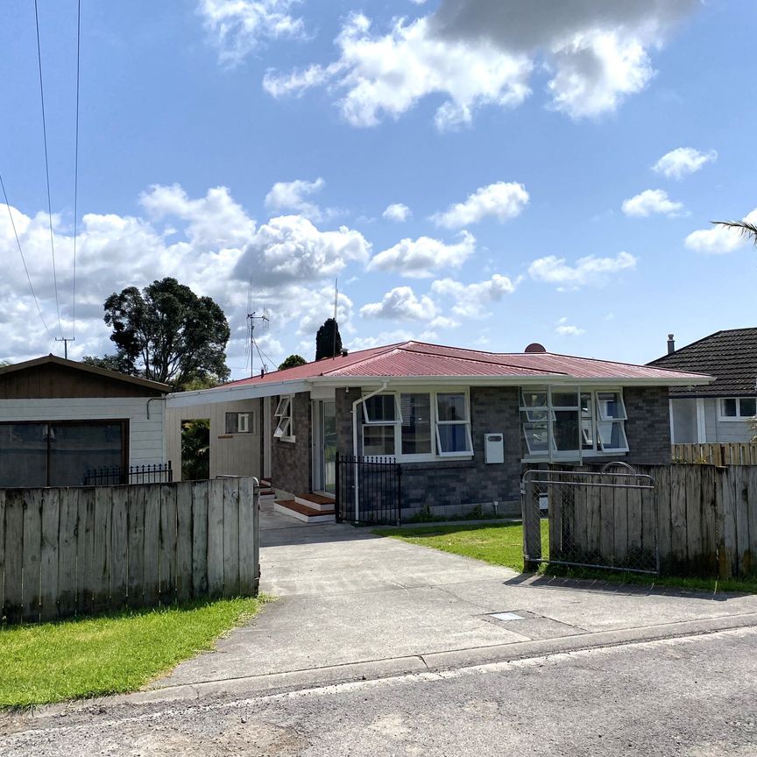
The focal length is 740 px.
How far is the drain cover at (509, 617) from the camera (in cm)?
727.3
